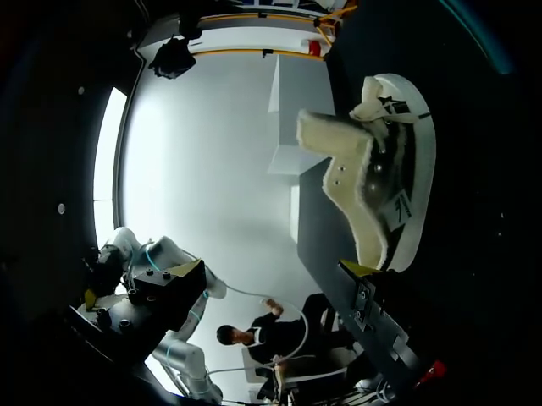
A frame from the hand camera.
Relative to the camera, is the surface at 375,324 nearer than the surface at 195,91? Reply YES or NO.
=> YES
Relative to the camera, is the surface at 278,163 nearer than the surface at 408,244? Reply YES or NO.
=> NO
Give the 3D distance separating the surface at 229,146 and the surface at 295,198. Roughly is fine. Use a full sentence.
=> The distance of the surface at 229,146 from the surface at 295,198 is about 0.8 meters.
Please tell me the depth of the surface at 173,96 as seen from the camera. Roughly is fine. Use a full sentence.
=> The surface at 173,96 lies at roughly 1.5 meters from the camera.
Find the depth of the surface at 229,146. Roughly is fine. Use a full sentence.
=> The distance between the camera and the surface at 229,146 comes out to 1.6 meters.
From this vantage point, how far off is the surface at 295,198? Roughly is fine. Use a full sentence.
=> Looking through the camera, the surface at 295,198 is about 1.5 meters away.
